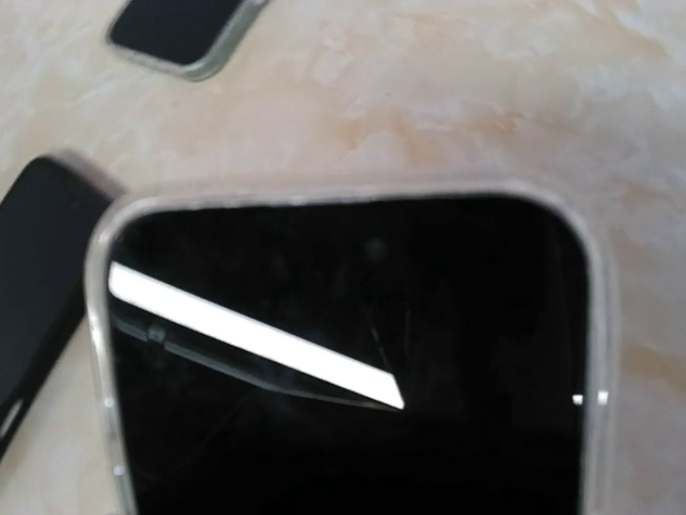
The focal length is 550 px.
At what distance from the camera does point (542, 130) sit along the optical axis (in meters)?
0.183

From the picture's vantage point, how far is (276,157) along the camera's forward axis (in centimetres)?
20.9

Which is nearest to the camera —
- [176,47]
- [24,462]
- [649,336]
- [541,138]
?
[649,336]

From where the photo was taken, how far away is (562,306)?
117 mm

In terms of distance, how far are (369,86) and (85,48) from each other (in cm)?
16.2

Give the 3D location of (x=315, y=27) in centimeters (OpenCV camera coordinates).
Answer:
(-1.1, -9.7, 22.3)

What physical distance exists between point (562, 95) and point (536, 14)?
0.126 ft

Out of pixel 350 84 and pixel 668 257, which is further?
pixel 350 84

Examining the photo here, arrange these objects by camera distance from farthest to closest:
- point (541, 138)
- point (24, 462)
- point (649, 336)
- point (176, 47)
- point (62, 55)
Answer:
1. point (62, 55)
2. point (176, 47)
3. point (24, 462)
4. point (541, 138)
5. point (649, 336)

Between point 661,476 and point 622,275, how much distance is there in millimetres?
62

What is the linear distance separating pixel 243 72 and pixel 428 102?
0.270ft

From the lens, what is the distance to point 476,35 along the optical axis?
201 mm

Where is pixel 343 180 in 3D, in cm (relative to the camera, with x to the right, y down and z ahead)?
(0.0, -2.8, 19.8)

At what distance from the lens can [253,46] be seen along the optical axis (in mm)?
230

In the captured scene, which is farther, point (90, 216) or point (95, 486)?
point (90, 216)

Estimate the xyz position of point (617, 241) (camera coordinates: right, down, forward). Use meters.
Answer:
(0.087, -0.005, 0.165)

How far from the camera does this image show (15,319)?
0.209 metres

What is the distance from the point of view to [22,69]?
0.276m

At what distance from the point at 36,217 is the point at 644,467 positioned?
24.8 centimetres

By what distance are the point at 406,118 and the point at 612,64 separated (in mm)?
78

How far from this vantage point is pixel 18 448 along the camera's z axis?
20.6 cm

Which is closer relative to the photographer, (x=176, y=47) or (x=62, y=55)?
(x=176, y=47)

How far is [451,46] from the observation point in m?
0.203
